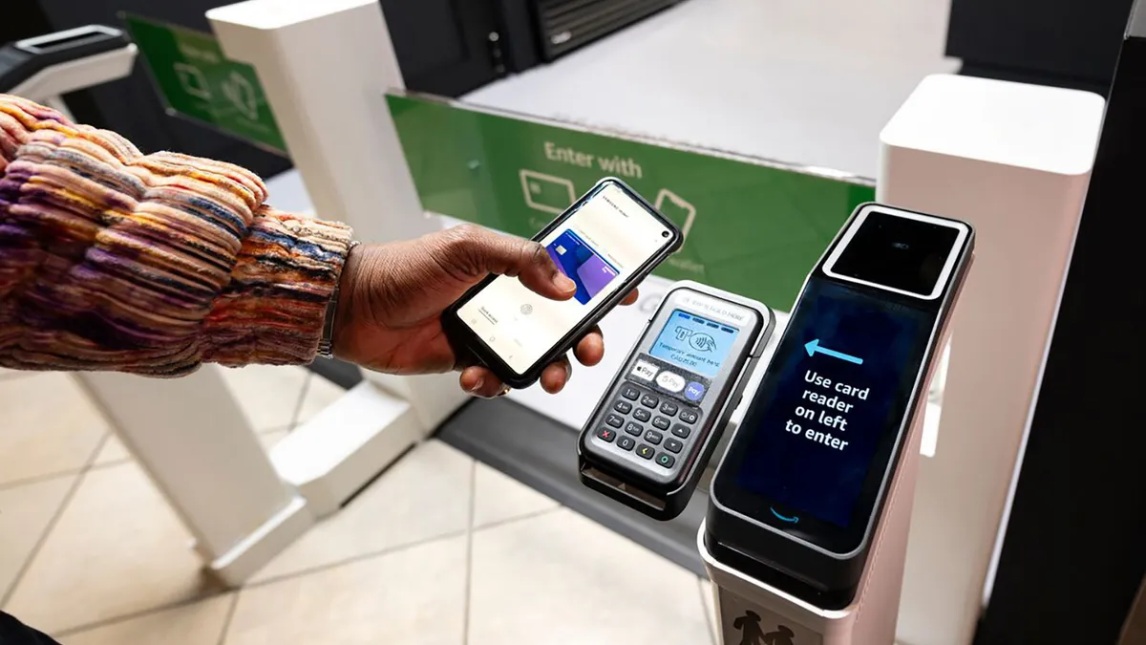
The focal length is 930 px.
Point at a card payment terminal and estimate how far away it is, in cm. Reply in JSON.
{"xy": [674, 398], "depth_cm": 65.2}
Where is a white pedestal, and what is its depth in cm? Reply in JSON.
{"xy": [996, 310], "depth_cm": 82.3}
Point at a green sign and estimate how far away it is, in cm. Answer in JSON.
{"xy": [680, 181], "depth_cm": 102.3}
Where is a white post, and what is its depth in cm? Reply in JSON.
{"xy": [189, 418], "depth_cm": 133.1}
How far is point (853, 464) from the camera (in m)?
0.543
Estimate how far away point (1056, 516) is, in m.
0.951
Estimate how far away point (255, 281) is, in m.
0.739
